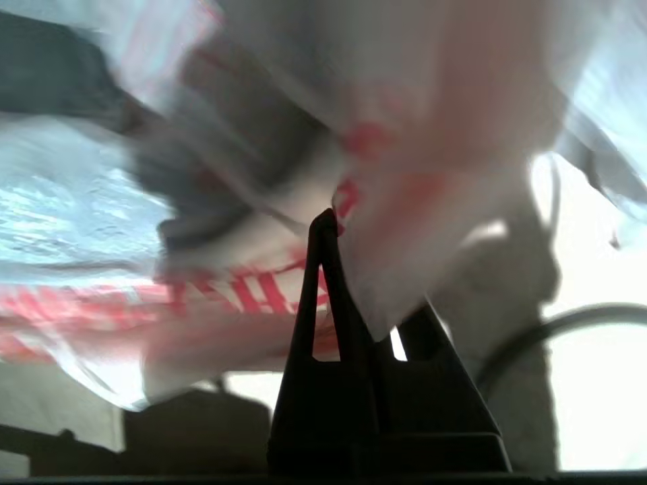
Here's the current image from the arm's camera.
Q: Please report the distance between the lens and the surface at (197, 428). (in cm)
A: about 54 cm
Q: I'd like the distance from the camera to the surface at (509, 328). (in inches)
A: about 17 in
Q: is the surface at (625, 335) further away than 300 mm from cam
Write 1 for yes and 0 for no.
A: 1
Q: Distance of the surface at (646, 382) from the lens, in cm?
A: about 45 cm
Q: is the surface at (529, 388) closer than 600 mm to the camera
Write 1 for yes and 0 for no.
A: 1
